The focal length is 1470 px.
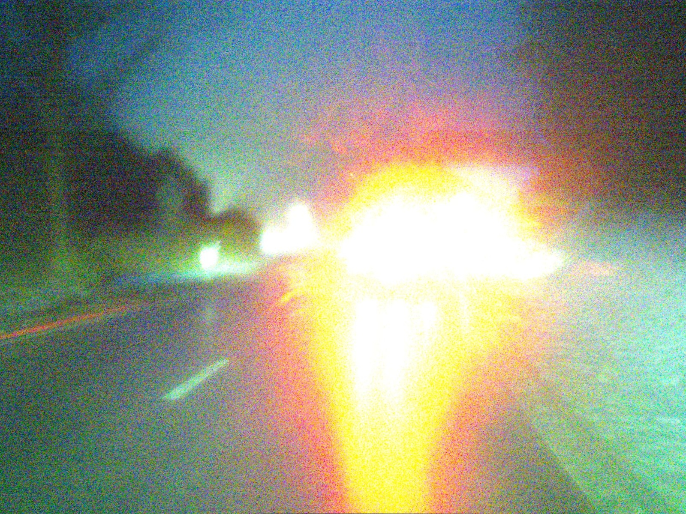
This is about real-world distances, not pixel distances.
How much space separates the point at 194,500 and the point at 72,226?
24.0 meters

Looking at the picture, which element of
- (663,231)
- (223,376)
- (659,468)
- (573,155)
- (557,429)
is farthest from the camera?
(573,155)

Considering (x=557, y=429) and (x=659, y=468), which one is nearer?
(x=659, y=468)

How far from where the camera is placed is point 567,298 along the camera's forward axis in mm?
30617

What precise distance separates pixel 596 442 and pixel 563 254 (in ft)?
184

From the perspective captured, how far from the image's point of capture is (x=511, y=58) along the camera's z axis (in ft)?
142

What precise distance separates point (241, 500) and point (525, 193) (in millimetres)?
58087

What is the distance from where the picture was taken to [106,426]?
11.2 metres

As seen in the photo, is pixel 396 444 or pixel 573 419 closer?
pixel 396 444

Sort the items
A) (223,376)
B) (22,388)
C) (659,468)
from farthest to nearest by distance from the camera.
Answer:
(223,376) > (22,388) > (659,468)

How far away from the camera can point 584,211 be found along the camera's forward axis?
5632 centimetres

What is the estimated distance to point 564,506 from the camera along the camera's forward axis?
8138 millimetres

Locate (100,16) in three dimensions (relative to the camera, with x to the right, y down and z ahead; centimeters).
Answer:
(-482, -477, 2927)

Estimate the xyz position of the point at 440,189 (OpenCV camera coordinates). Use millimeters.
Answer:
(4932, -3382, 73850)

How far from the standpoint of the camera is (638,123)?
39245 millimetres

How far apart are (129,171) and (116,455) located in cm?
6752

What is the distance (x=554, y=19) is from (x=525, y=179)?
23.5m

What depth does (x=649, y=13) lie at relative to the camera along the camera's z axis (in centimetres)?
3162

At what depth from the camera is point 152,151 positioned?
253 ft

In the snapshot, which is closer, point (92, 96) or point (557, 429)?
point (557, 429)

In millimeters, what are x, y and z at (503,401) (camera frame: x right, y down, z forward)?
(1423, 1269, 12980)

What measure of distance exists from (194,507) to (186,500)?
9.2 inches

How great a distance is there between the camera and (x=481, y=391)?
45.5 ft
